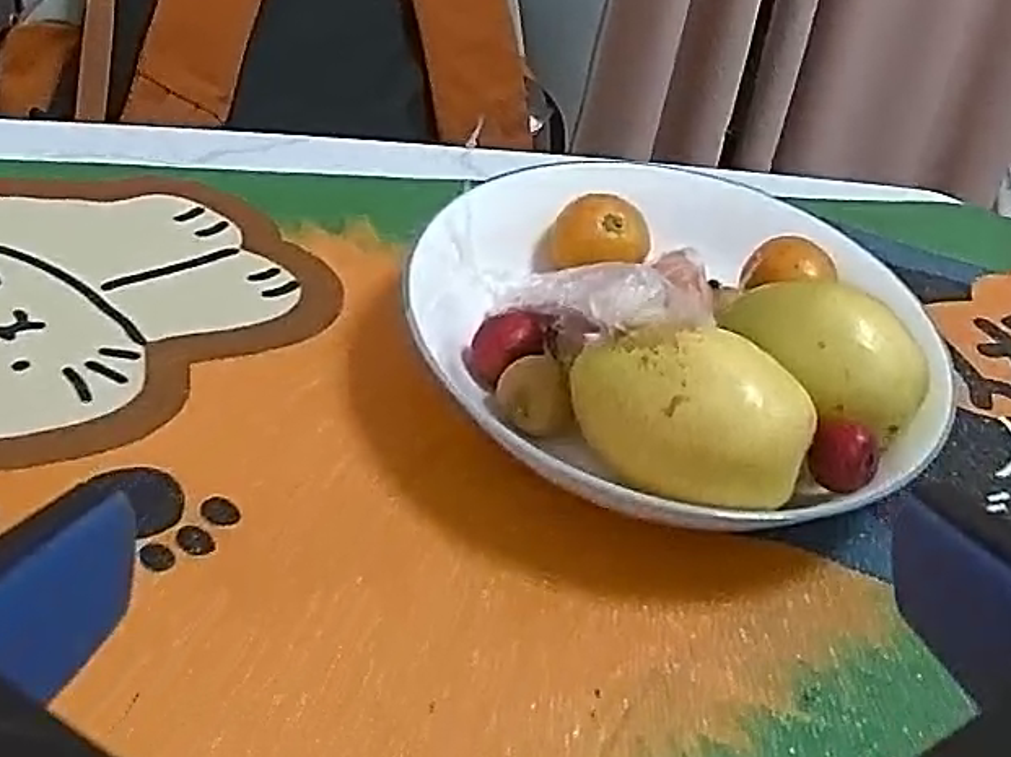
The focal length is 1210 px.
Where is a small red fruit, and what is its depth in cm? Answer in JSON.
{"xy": [842, 448], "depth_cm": 37.5}
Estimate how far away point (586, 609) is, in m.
0.36
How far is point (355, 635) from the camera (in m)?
0.34
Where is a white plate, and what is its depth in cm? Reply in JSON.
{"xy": [481, 243], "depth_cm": 46.6}
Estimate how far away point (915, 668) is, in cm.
35.5
